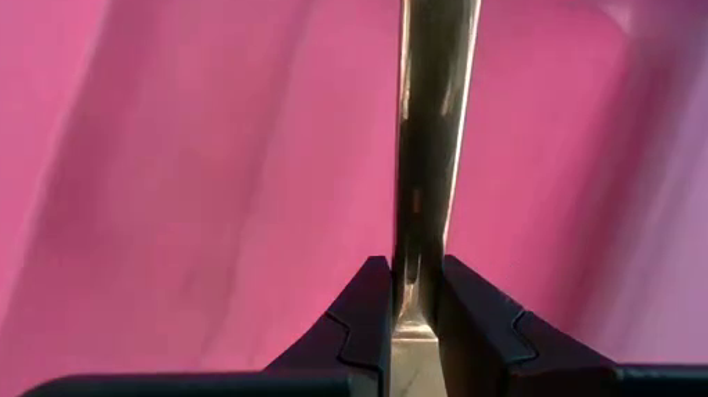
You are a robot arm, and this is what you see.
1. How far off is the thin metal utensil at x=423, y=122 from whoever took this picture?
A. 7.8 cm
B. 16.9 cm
A
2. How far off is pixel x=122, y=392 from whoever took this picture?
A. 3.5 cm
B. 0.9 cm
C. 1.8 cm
A
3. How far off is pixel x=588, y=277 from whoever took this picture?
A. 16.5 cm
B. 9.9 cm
A
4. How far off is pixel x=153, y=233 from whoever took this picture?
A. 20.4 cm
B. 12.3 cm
B
